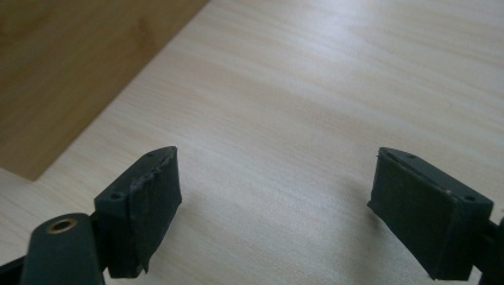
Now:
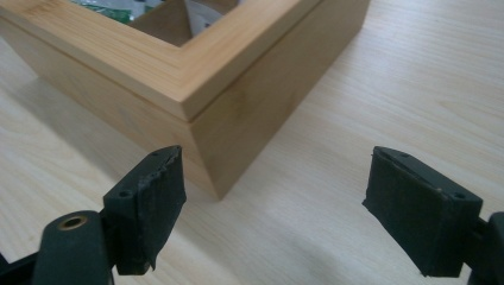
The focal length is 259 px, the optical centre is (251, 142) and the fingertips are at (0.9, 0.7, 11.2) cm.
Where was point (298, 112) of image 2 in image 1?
[167, 51]
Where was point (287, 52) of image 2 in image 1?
out of view
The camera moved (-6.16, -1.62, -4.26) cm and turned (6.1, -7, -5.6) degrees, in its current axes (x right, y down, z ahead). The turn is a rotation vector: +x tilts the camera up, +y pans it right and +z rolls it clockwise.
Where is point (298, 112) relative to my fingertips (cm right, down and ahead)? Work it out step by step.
Same point in image 1: (167, 51)
Lens distortion: small
Without the rotation = (167, 51) rotated by (-6.1, 7, 5.6) degrees = (210, 77)
Parallax in x = 210 - 298 = -88 px
Pixels from centre = 210 - 251 = -41 px
Depth = (focal length * move right - pixels from centre * move ahead) / parallax = (259 * (-6.16) - (-41) * (-4.26)) / (-88) = (-1595.44 - 174.66) / (-88) = -1770.1 / (-88) = 20.1 cm
Right of the camera = (x - centre x) * depth / focal length = (298 - 251) * 20.1 / 259 = 3.6 cm
Down from the camera = (y - centre y) * depth / focal length = (112 - 142) * 20.1 / 259 = -2.3 cm
Offset = (right, down, depth) - fingertips = (3.6, -2.3, 20.1) - (0.9, 0.7, 11.2) = (2.7, -3.0, 8.9) cm
Is that point where the fingertips would close? no
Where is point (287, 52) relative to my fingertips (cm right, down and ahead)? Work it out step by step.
Same point in image 1: out of view, so can't triangulate
Depth by eye: about 14.3 cm
Right of the camera = (x - centre x) * depth / focal length = (287 - 251) * 14.3 / 259 = 2.0 cm
Down from the camera = (y - centre y) * depth / focal length = (52 - 142) * 14.3 / 259 = -5.0 cm
Offset = (right, down, depth) - fingertips = (2.0, -5.0, 14.3) - (0.9, 0.7, 11.2) = (1.1, -5.7, 3.1) cm
Is that point where the fingertips would close? no
